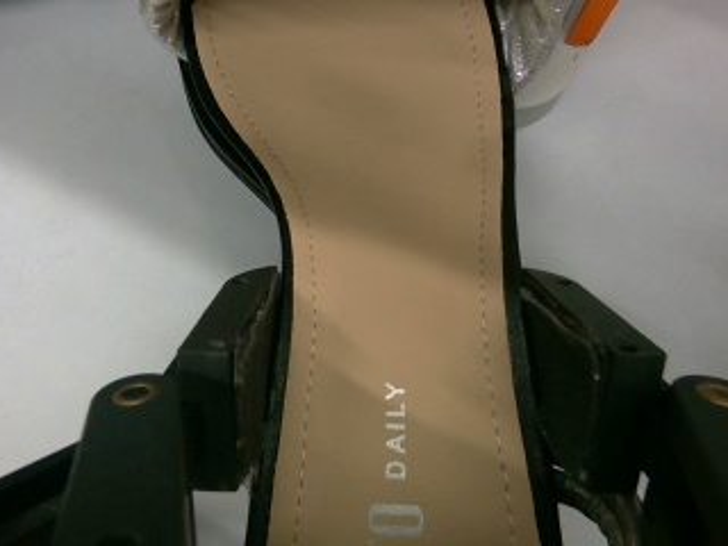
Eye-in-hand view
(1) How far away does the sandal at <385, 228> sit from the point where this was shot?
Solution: Estimated at 9.2 centimeters.
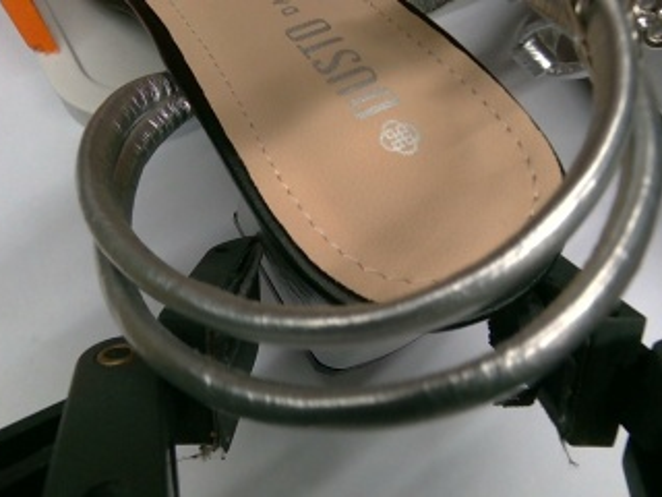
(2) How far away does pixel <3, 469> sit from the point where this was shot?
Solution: Estimated at 6.1 centimeters.
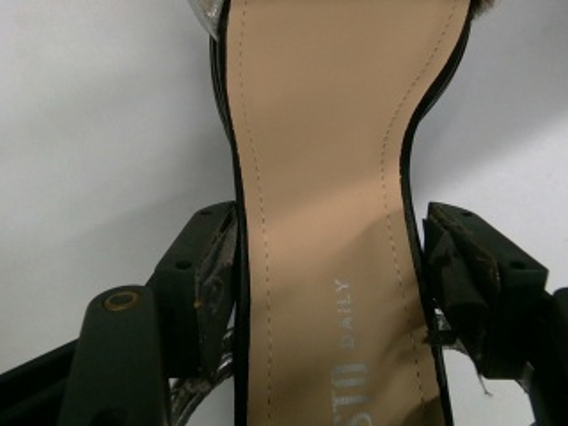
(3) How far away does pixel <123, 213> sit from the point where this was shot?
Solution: Estimated at 13.7 centimeters.
